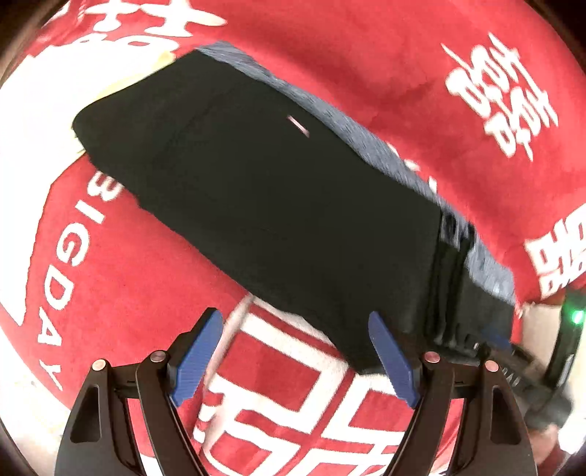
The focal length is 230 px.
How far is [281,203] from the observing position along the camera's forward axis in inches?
6.40

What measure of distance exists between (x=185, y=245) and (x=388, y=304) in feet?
0.546

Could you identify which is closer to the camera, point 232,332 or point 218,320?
point 218,320

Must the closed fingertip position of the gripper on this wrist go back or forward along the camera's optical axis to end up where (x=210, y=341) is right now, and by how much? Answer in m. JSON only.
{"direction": "back", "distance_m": 0.040}

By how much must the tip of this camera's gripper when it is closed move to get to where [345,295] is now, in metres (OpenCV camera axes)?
(0.038, 0.000, 0.033)

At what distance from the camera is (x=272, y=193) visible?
0.161 meters

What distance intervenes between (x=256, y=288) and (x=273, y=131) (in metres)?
0.128

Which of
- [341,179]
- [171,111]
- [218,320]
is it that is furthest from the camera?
[341,179]

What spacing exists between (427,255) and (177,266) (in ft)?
0.738

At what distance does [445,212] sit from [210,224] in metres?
0.238

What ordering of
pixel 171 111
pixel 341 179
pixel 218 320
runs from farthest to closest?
pixel 341 179, pixel 171 111, pixel 218 320

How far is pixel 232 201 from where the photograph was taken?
0.482 feet

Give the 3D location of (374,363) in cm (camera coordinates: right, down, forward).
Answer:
(6.1, 8.7, 14.9)

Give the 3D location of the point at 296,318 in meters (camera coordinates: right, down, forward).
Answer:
(0.002, 0.055, 0.175)

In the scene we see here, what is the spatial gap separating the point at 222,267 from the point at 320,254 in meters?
0.071

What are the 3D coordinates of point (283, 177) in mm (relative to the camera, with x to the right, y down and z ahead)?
(-9, -56, 168)

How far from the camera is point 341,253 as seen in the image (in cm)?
17.3

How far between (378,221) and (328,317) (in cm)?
10.0

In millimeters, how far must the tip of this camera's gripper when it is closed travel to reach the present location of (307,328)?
53

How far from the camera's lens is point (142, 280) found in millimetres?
130

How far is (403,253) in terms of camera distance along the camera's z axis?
195 millimetres

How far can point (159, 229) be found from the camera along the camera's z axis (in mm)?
140

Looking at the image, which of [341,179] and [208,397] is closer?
[208,397]

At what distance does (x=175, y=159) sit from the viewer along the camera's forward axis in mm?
133

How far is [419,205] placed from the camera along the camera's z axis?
21.0 centimetres

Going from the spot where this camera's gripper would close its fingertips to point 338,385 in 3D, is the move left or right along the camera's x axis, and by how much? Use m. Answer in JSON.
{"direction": "right", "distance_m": 0.036}

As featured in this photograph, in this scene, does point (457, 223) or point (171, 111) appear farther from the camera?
point (457, 223)
